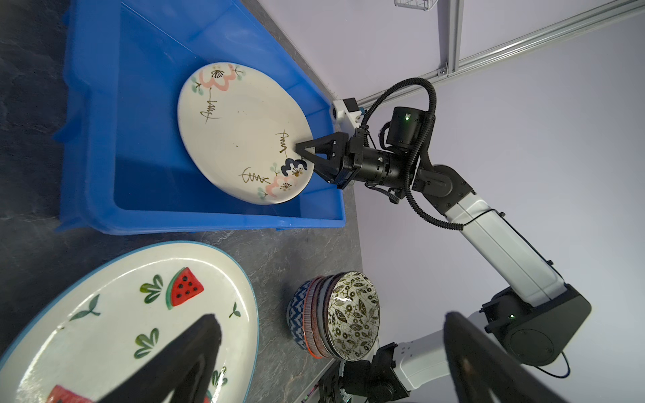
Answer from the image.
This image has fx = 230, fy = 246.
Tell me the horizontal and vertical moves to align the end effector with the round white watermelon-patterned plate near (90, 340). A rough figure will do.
167 mm left, 70 mm down.

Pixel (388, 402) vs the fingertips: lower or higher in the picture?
Lower.

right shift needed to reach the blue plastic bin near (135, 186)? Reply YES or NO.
NO.

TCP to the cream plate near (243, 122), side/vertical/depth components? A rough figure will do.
118 mm left, 32 mm up, 283 mm forward.

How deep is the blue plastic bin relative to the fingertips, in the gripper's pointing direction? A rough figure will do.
140 mm.

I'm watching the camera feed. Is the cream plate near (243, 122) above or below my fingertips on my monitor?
Above.

